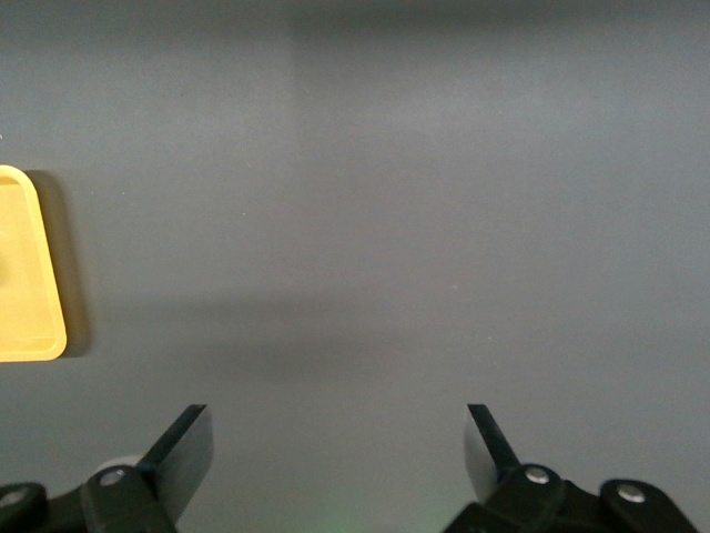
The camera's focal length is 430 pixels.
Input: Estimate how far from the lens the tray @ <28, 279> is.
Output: approx. 59.1 cm
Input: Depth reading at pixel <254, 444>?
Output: approx. 62.8 cm
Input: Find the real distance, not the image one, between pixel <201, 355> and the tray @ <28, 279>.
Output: approx. 26.2 cm
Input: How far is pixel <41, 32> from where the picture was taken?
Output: approx. 52.3 cm
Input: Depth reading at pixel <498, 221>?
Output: approx. 54.2 cm
